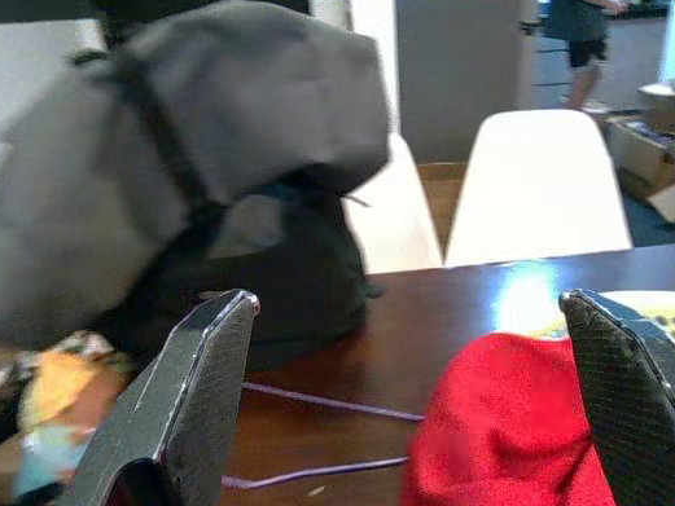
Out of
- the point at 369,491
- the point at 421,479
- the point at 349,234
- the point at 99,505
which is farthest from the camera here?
the point at 349,234

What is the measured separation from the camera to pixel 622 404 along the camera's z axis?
85 mm

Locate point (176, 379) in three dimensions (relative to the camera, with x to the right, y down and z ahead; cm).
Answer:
(-2.4, 1.9, 8.0)

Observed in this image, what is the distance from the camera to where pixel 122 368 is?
50.7 centimetres

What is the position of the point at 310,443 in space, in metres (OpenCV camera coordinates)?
(-0.020, 0.146, 0.411)

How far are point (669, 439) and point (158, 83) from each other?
1.374 ft

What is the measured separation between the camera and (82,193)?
425 millimetres

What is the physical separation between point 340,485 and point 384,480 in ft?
0.102

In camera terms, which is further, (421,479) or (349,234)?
(349,234)

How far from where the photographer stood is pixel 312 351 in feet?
1.664

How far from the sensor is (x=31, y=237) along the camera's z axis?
0.422 metres

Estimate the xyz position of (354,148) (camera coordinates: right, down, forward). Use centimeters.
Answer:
(1.5, -8.9, 44.7)

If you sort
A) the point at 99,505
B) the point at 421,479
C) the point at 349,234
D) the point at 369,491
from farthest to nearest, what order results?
the point at 349,234 > the point at 369,491 > the point at 421,479 > the point at 99,505

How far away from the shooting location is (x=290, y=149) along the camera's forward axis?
436 millimetres

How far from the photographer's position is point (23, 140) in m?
0.444

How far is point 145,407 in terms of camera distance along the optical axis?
76 mm

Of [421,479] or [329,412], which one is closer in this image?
[421,479]

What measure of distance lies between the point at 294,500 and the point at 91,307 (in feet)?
0.752

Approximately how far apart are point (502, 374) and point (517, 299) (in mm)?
234

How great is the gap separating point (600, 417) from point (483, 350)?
24.6 centimetres

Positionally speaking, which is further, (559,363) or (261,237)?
(261,237)

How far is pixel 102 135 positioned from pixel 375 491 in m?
0.335

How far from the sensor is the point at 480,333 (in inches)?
19.83
